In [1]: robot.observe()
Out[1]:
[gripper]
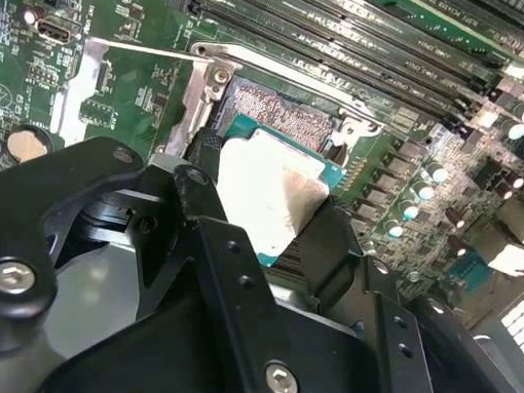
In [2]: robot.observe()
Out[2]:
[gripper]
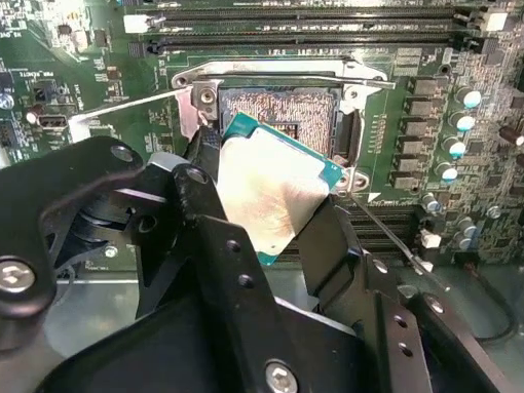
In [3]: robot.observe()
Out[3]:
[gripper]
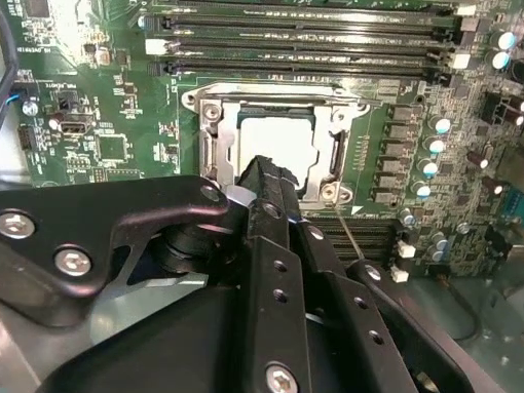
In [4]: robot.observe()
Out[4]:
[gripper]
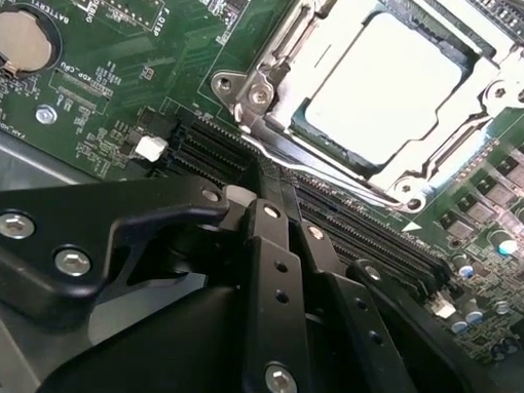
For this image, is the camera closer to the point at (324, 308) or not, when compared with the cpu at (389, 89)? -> Yes
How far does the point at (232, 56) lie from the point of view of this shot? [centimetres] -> About 14.3 cm
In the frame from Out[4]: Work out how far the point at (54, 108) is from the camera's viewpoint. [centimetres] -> About 15.1 cm
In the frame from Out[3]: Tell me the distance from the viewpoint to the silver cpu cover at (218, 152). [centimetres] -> About 22.8 cm
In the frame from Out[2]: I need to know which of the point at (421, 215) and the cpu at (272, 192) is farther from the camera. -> The point at (421, 215)
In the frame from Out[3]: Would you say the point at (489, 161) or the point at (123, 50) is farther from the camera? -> The point at (489, 161)
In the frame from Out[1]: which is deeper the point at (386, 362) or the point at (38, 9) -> The point at (38, 9)
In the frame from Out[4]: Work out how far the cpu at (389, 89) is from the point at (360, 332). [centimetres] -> About 9.1 cm
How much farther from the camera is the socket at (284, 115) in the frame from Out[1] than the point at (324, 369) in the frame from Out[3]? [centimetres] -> 12.5 cm
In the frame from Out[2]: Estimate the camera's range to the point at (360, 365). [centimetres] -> About 8.3 cm
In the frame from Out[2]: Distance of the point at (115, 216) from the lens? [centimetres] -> About 10.0 cm
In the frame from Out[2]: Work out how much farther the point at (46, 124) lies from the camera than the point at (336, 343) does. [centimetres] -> About 10.4 cm
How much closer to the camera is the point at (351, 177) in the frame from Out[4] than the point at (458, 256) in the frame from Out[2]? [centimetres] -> 9.4 cm
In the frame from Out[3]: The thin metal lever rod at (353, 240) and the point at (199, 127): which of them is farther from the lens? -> The thin metal lever rod at (353, 240)
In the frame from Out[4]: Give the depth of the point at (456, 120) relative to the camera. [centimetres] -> About 15.2 cm
